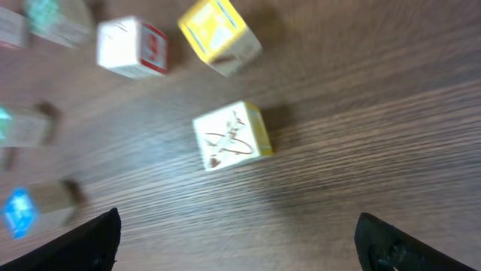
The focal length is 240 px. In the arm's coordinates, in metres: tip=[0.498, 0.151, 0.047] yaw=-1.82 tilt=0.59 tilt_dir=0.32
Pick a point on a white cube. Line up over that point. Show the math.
White cube: at (61, 17)
Where the gripper would land: (269, 198)
Offset right in the picture ≈ -0.154 m
Offset up in the picture ≈ 0.128 m
Picture right, in the arm's axes = (cos(yaw), sin(yaw)) = (cos(-1.82), sin(-1.82)) = (-0.247, -0.969)
Picture up, in the arm's axes = (-sin(yaw), cos(yaw)) = (0.969, -0.247)
Move = offset right × picture right + offset up × picture up = -0.154 × (-0.247, -0.969) + 0.128 × (0.969, -0.247) = (0.162, 0.118) m
Target = tip + move = (0.498, 0.151) + (0.162, 0.118) = (0.660, 0.269) m
Length of the move = √(0.162² + 0.118²) = 0.200 m
Lined up already (within 0.02 m)? 0.200 ≥ 0.02, so no
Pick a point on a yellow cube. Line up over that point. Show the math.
Yellow cube: at (224, 42)
Where the gripper would land: (269, 198)
Offset right in the picture ≈ -0.017 m
Offset up in the picture ≈ 0.087 m
Picture right, in the arm's axes = (cos(yaw), sin(yaw)) = (cos(-1.82), sin(-1.82)) = (-0.247, -0.969)
Picture up, in the arm's axes = (-sin(yaw), cos(yaw)) = (0.969, -0.247)
Move = offset right × picture right + offset up × picture up = -0.017 × (-0.247, -0.969) + 0.087 × (0.969, -0.247) = (0.089, -0.005) m
Target = tip + move = (0.498, 0.151) + (0.089, -0.005) = (0.587, 0.146) m
Length of the move = √(0.089² + (-0.005)²) = 0.089 m
Lined up already (within 0.02 m)? 0.089 ≥ 0.02, so no
